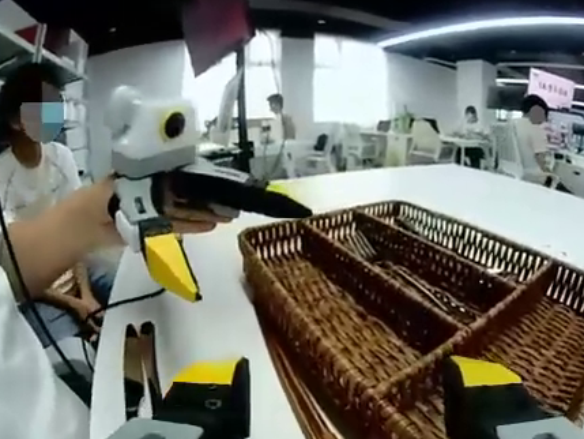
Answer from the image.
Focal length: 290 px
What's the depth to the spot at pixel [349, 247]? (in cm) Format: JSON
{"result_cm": 30.9}

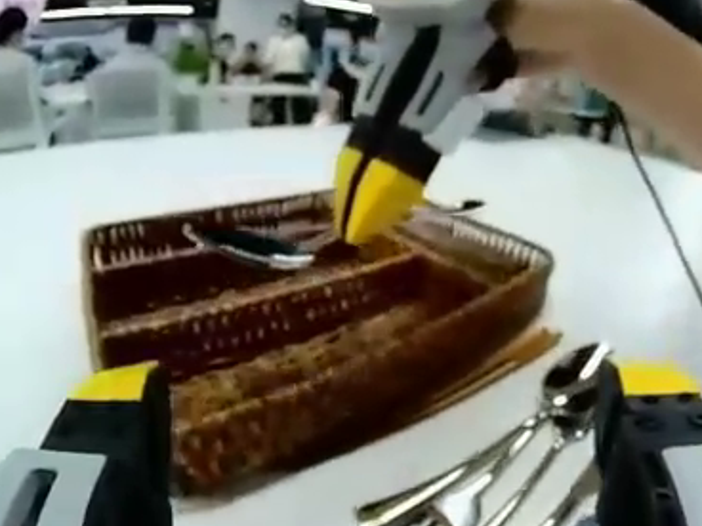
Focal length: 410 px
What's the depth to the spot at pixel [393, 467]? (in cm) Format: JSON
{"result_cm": 19.6}

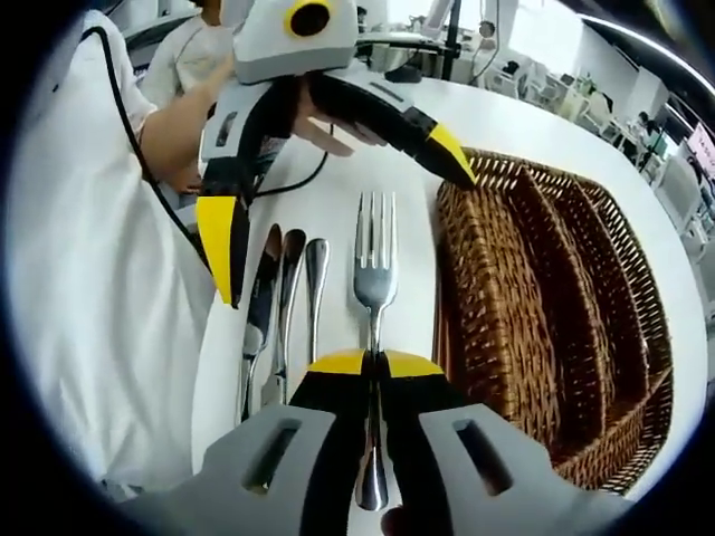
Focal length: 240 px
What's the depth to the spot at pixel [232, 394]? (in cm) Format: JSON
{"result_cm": 11.6}

